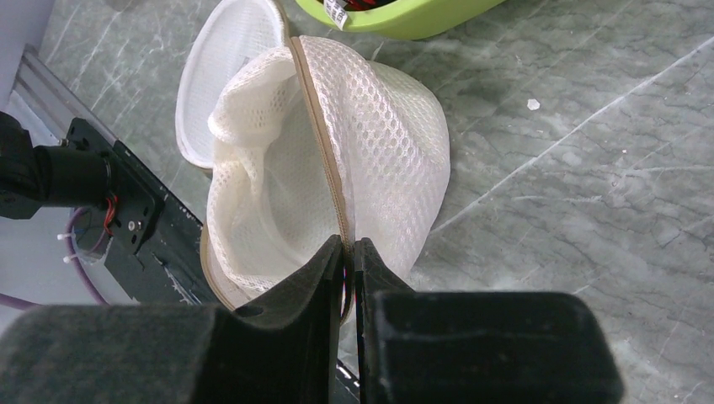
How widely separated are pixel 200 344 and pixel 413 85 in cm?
21.5

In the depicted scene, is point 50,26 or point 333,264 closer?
point 333,264

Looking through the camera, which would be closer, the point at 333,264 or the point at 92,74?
the point at 333,264

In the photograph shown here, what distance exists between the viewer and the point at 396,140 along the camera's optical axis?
0.172 meters

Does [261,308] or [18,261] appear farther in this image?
[18,261]

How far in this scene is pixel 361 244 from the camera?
13.3cm

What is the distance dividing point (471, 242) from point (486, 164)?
0.167 feet

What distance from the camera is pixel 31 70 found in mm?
519

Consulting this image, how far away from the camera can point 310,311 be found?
0.241ft

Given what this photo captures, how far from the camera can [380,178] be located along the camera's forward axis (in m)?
0.173

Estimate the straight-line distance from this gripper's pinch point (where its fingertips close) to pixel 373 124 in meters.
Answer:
0.057

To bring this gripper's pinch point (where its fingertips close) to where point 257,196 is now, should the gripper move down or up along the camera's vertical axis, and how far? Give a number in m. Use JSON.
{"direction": "up", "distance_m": 0.021}

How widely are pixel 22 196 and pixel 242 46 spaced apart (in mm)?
235

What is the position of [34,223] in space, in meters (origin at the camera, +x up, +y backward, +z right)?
(-0.032, -0.499, -0.456)

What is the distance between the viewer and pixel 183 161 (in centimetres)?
36.5

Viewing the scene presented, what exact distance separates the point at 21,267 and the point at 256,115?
0.542 m

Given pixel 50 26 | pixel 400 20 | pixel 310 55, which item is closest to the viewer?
pixel 310 55

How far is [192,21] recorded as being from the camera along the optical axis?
36.6 cm

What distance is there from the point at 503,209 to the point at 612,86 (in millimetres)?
91

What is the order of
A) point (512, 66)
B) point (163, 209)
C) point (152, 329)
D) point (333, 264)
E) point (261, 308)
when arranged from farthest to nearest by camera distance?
point (163, 209), point (512, 66), point (333, 264), point (261, 308), point (152, 329)

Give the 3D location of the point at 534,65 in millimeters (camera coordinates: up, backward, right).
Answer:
(82, -221, 104)

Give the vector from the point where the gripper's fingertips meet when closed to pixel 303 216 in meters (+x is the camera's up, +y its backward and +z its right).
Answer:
(0.008, -0.087, -0.033)

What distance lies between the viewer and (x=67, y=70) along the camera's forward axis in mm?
479

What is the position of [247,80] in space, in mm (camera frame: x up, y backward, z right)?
(61, -186, -59)

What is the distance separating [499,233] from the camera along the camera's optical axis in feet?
0.745

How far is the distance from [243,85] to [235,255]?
9.0cm

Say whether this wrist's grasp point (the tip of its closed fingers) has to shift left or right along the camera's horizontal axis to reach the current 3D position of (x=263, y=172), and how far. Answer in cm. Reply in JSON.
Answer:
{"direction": "left", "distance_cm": 5.4}
